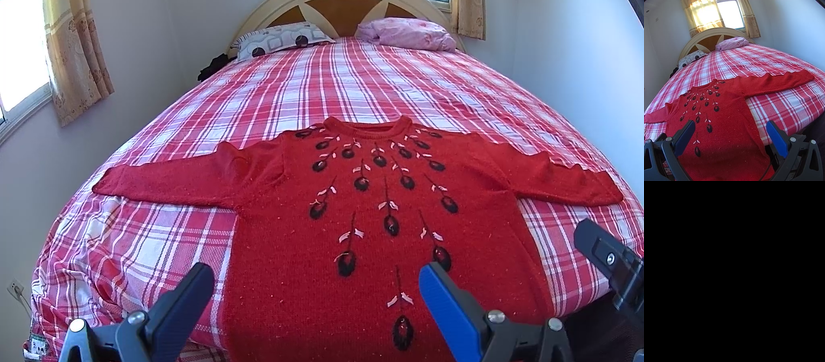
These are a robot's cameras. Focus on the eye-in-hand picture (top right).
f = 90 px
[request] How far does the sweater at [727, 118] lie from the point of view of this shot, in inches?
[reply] 10.3
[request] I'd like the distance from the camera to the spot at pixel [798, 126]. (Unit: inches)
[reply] 7.7
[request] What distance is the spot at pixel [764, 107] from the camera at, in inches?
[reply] 10.6
